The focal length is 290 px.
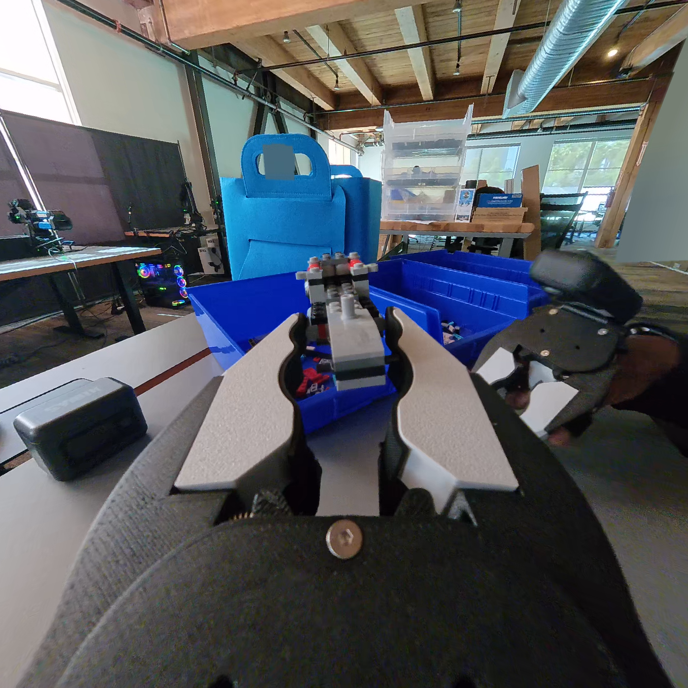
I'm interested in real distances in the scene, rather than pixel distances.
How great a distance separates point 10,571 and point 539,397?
398 mm

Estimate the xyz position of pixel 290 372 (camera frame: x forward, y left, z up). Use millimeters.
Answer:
(101, 19, -10)

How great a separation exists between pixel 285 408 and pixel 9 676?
0.740 ft

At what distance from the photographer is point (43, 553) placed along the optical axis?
0.198 meters

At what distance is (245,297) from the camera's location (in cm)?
47.6

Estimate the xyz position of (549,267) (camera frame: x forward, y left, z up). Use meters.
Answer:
(0.199, -0.142, 0.053)

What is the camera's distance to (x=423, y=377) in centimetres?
9.1

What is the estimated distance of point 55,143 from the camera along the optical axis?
283.0cm

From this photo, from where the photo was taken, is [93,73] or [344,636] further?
[93,73]

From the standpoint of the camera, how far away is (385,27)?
4352 millimetres

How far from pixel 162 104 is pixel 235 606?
5552 mm

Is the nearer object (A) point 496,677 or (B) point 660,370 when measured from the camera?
(A) point 496,677

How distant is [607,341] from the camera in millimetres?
226

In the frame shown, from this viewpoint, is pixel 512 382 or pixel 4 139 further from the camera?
pixel 4 139

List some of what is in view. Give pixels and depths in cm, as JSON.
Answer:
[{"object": "worktop", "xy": [111, 357], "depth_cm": 45.1}]

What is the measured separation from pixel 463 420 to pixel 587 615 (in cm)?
3.9

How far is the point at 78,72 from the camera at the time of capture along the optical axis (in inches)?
118.72

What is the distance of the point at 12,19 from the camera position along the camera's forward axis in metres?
2.599
